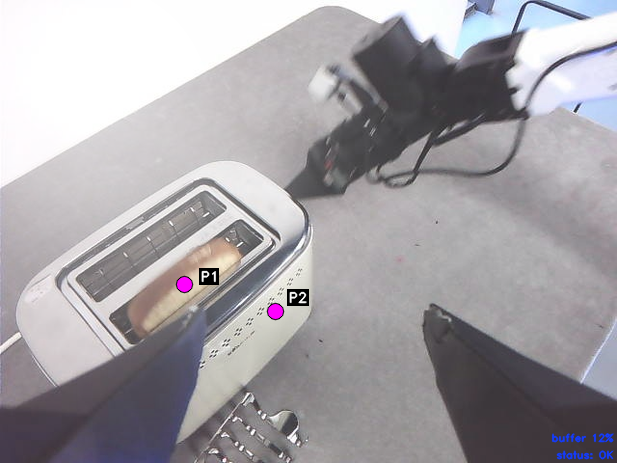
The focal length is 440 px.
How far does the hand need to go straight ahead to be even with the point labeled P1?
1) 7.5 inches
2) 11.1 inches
1
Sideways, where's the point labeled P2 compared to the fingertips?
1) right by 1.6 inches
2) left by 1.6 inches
2
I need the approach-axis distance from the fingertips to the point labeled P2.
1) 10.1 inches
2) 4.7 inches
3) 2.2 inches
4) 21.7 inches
1
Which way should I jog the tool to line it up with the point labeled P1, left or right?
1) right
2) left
2
